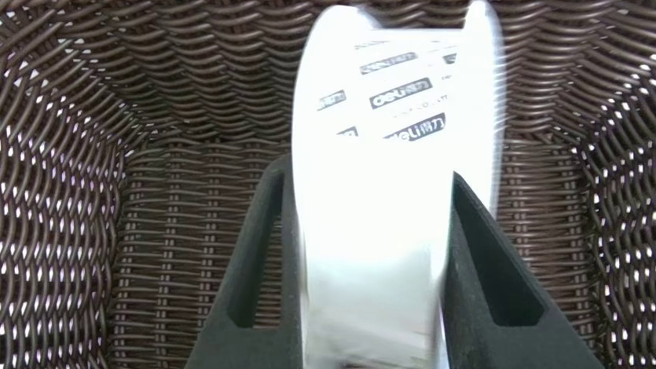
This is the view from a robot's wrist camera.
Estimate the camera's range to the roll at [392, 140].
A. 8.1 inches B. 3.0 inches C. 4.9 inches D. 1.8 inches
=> C
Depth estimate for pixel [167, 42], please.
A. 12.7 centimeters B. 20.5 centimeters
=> B
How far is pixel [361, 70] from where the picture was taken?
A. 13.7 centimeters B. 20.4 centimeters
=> A
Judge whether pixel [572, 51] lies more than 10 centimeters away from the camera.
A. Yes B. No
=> A
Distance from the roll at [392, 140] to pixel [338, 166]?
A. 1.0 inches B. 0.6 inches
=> B
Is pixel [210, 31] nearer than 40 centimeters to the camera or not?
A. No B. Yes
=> B
